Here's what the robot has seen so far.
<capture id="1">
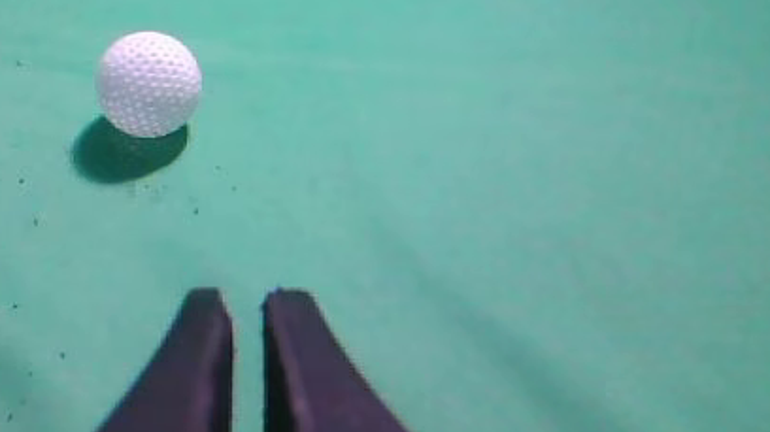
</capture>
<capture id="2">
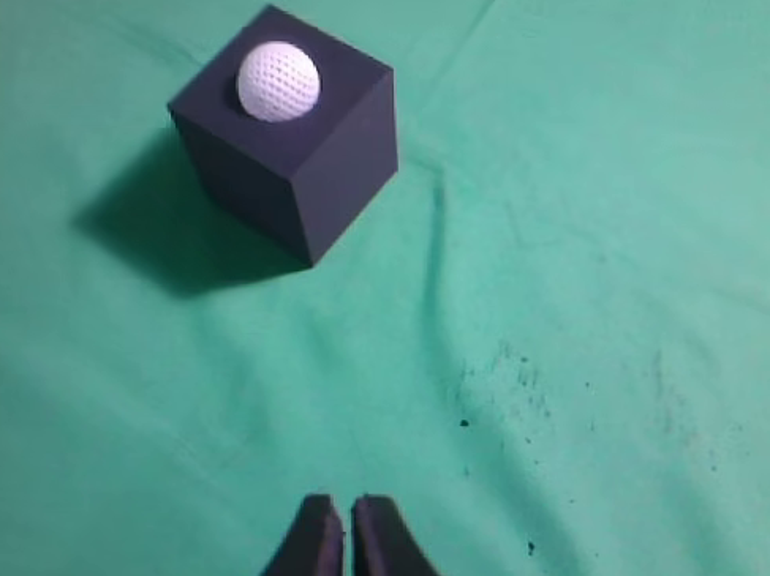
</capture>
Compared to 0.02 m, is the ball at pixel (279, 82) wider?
Yes.
